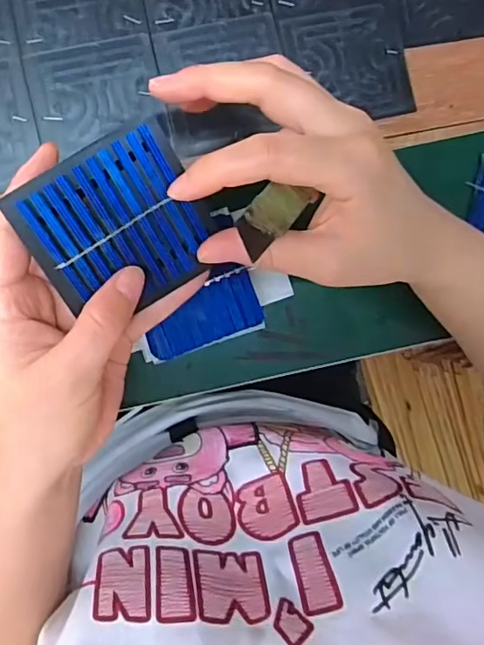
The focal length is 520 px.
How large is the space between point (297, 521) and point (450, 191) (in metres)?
0.244

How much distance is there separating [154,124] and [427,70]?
0.186 m

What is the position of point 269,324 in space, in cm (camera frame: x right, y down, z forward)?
(1.5, -0.4, 36.3)

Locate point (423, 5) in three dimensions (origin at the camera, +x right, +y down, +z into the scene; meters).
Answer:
(0.118, -0.213, 0.333)

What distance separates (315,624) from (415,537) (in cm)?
6.3

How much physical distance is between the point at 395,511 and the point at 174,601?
0.121 metres

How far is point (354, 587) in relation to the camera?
0.293 metres

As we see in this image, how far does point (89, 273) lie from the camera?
0.769 feet

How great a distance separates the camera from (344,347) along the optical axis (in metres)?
0.383

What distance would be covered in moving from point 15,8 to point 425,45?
0.266 metres

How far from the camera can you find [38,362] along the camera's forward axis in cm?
22.1

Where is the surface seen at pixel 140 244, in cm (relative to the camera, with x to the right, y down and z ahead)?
(-4.9, -3.9, 23.7)

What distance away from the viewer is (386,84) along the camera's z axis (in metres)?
0.330

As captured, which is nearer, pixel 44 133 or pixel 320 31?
pixel 44 133

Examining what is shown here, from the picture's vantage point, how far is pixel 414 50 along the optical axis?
33.8 cm

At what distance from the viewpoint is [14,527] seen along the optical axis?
25.7cm

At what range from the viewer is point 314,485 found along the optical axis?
1.081ft

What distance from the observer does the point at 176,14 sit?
0.963 ft

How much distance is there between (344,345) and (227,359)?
0.274 ft
